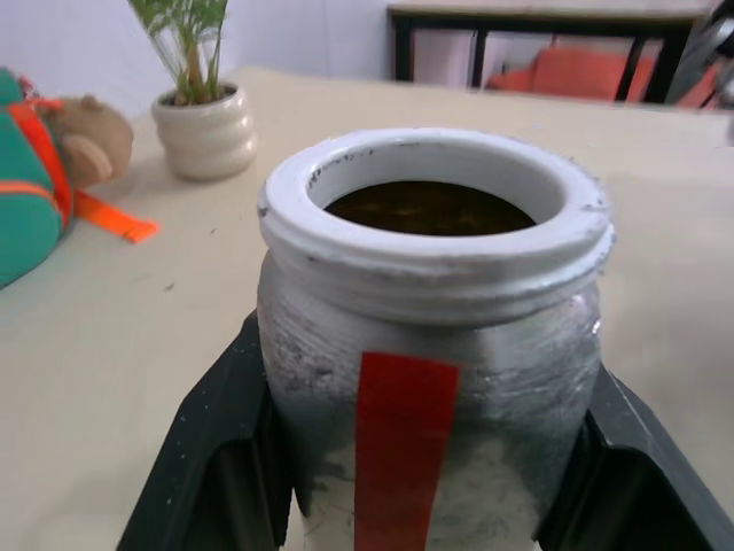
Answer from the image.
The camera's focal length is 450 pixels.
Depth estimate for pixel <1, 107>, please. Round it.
14 in
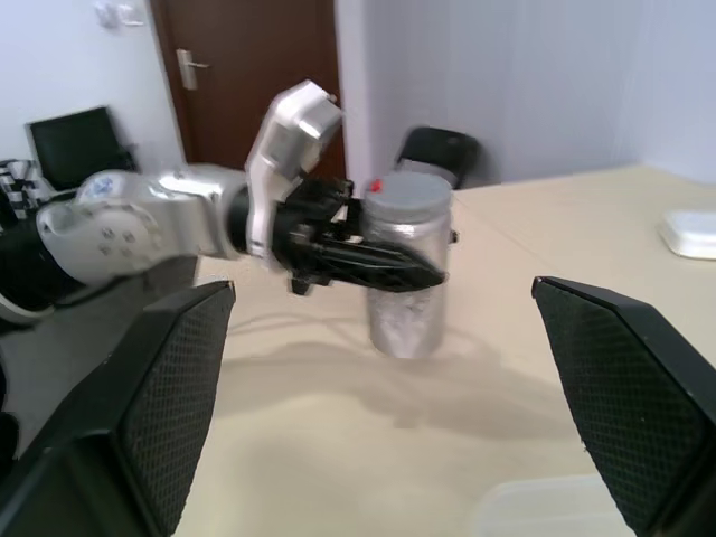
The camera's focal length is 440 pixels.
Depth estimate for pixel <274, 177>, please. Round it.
10 in
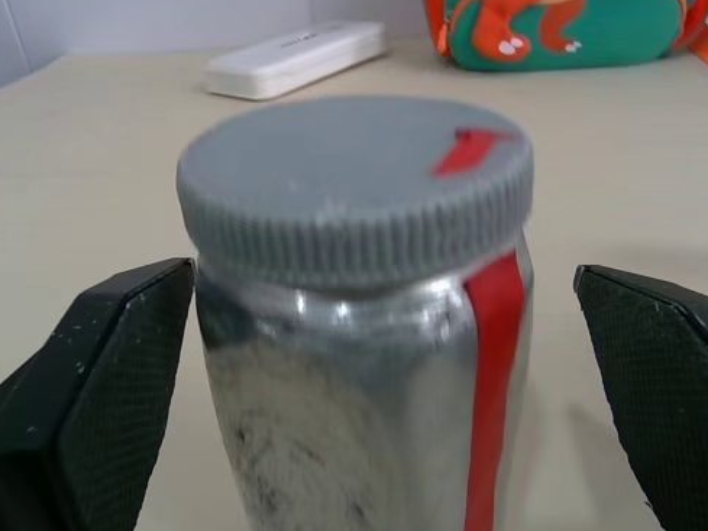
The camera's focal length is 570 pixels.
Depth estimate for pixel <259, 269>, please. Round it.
3 in
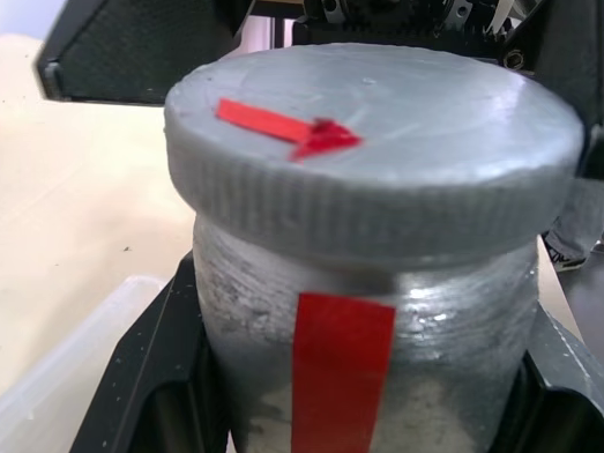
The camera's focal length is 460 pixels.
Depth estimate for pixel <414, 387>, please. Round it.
2 in
